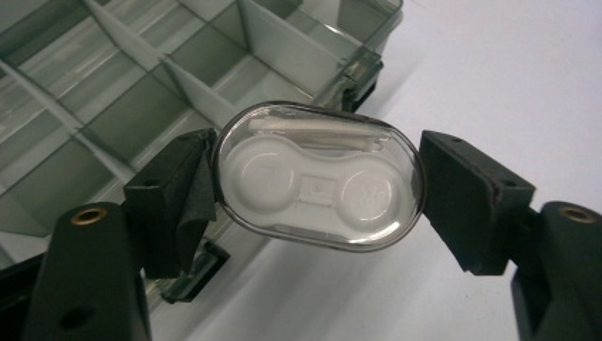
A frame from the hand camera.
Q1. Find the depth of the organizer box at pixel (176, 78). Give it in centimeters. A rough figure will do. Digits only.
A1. 15

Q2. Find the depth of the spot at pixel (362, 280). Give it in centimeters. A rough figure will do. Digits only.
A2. 15

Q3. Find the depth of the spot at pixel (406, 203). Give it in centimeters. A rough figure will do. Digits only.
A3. 8

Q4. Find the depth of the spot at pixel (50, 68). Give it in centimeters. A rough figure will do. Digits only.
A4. 18

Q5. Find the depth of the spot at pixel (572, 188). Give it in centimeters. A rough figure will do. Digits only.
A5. 16

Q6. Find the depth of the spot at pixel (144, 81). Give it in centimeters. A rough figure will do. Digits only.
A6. 13

